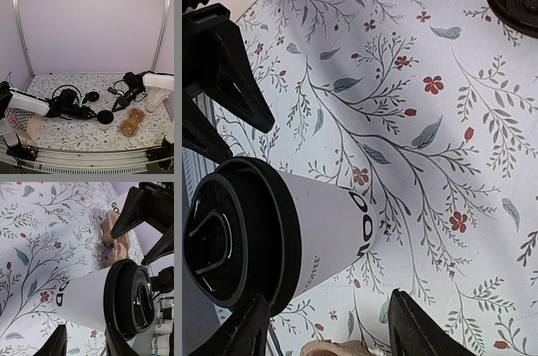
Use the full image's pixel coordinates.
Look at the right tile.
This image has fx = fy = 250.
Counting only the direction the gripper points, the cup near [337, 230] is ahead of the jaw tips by 5 centimetres.
